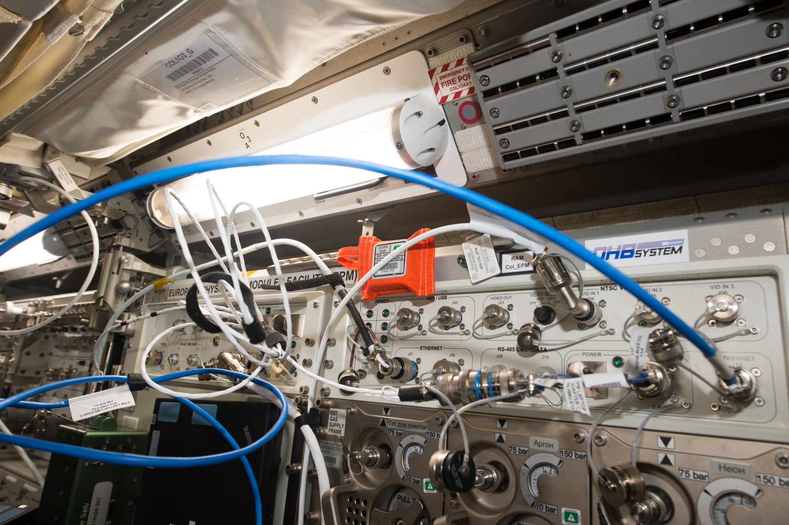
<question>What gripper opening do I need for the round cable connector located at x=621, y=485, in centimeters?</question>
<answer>I'd say 3.8 cm.</answer>
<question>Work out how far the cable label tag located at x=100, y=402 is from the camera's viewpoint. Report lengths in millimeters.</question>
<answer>It's about 705 mm away.</answer>
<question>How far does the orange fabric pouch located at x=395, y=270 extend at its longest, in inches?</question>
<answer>It's about 4.8 in long.</answer>
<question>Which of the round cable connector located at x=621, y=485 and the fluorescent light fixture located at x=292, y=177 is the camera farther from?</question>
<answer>My answer is the fluorescent light fixture.</answer>
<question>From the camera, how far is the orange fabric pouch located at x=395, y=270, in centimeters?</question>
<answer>Around 65.6 cm.</answer>
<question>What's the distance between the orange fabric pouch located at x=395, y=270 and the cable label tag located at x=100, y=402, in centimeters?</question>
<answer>Just about 43.2 cm.</answer>
